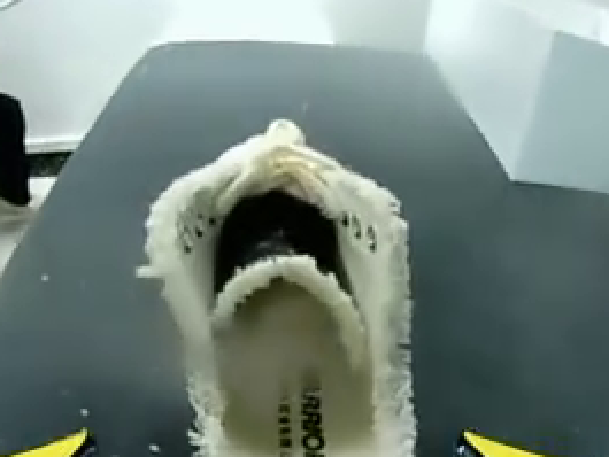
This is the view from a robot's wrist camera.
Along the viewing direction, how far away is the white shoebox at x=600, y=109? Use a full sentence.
The range from the camera to the white shoebox at x=600, y=109 is 0.353 meters.
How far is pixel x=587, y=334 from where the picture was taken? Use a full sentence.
Pixel x=587, y=334 appears at a camera distance of 0.262 meters.
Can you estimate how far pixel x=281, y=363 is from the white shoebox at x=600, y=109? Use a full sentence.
The segment joining the white shoebox at x=600, y=109 and pixel x=281, y=363 has a length of 0.346 meters.
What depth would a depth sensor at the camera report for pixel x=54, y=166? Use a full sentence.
Pixel x=54, y=166 sits 1.693 meters from the camera.
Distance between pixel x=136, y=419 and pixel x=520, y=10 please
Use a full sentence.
The distance from pixel x=136, y=419 to pixel x=520, y=10 is 0.428 meters.
